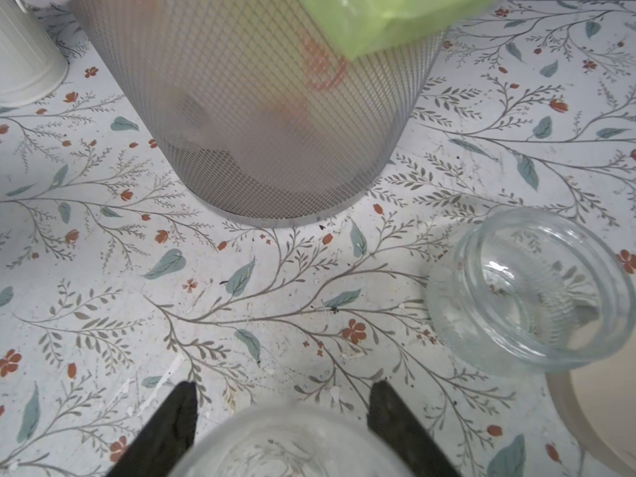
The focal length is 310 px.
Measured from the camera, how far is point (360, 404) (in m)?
0.20

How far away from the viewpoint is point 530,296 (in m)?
0.24

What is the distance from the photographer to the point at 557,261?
20.0 centimetres

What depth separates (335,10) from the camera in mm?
77

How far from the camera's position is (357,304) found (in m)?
0.23

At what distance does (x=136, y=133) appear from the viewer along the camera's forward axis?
289 mm

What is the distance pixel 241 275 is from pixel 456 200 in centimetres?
18.6

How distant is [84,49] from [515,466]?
1.772ft

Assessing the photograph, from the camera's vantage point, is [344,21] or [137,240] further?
[137,240]

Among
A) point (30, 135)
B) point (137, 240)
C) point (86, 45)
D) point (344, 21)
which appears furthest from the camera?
point (86, 45)

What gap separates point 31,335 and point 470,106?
0.42 m

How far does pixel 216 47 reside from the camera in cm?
11.5

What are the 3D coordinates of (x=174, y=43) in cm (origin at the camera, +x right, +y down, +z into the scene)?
(-5.7, -7.2, 11.4)

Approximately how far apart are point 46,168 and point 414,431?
356 millimetres

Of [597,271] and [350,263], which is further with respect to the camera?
[350,263]

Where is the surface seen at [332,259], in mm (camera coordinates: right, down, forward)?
(10, 15, 244)

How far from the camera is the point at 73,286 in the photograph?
0.731ft

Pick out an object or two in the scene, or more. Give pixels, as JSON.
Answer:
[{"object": "clear jar", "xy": [288, 459]}]
